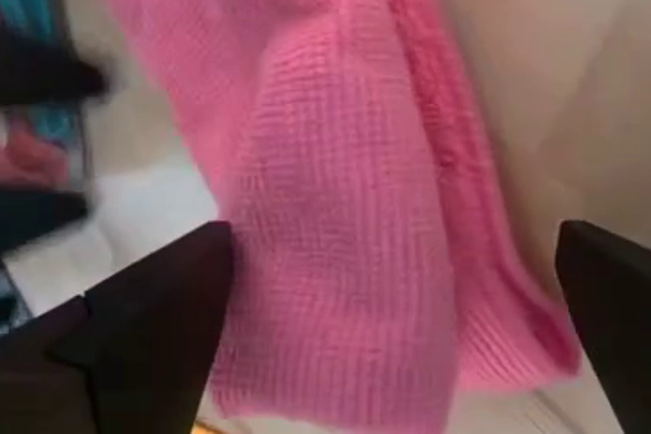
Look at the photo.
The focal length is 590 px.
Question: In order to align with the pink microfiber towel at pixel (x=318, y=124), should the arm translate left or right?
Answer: left

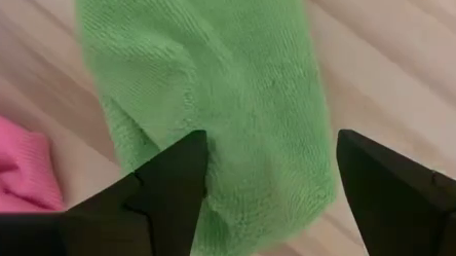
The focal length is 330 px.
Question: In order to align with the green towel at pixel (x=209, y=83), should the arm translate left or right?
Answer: left

